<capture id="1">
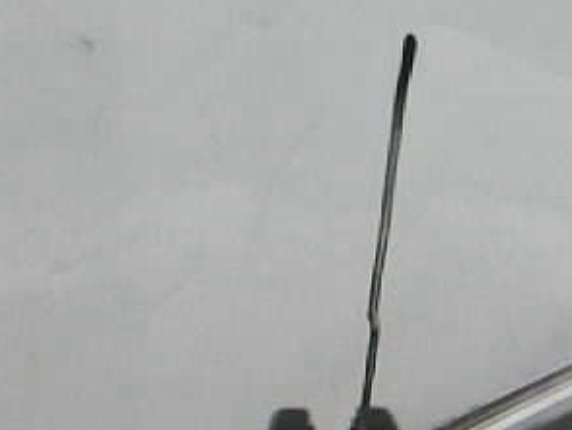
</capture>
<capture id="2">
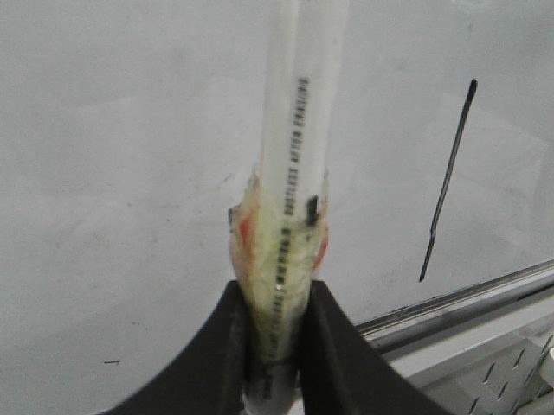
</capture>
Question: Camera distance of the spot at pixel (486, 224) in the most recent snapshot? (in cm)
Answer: 22.0 centimeters

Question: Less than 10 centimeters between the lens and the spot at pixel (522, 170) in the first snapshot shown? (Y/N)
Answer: N

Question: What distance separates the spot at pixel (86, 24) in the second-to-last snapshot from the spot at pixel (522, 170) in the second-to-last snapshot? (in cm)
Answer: 13.3 centimeters

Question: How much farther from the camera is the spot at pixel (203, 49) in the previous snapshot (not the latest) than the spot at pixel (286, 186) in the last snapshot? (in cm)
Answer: 9.0 centimeters

